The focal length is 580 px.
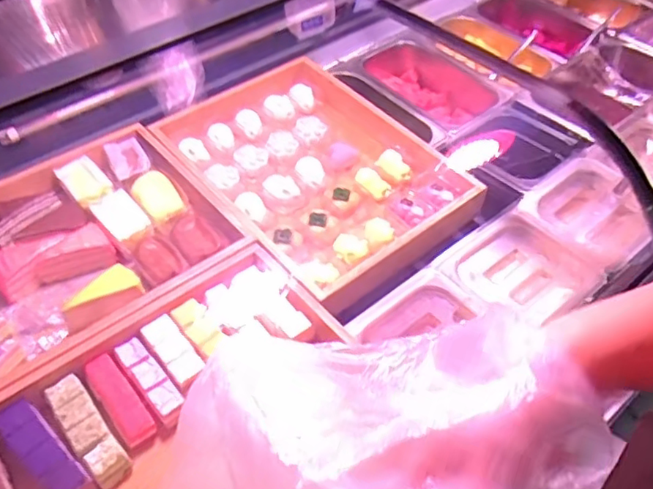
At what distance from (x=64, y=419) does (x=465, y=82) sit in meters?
0.90

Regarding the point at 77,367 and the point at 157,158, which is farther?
the point at 157,158

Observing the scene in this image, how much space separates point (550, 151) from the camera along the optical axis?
0.98 meters

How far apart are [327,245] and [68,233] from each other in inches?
12.69

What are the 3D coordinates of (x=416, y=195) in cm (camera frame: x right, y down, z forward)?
(12.8, -7.0, 83.3)

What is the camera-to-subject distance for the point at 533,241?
82.5 cm

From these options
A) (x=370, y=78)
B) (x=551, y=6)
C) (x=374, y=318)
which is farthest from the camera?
(x=551, y=6)

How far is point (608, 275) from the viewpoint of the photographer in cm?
82.3

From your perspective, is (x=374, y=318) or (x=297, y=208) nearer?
(x=374, y=318)

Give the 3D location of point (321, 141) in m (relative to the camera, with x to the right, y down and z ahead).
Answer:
(-0.008, -0.156, 0.888)

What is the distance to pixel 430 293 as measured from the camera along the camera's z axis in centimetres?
74.4

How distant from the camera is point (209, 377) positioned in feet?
1.20

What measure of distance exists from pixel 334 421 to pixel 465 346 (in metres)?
0.09

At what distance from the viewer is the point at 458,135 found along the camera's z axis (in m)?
1.00

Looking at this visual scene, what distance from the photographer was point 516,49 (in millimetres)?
1179

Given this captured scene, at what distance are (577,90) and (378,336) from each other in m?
0.80

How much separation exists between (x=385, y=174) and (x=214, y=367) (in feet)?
1.76

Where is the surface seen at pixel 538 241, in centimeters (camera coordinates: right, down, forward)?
(29.9, -0.5, 82.6)

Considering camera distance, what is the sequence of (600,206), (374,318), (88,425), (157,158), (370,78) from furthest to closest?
(370,78), (600,206), (157,158), (374,318), (88,425)

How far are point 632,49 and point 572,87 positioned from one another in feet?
0.52

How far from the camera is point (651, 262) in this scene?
812 millimetres

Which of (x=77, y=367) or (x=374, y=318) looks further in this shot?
(x=374, y=318)

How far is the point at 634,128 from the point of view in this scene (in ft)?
3.39
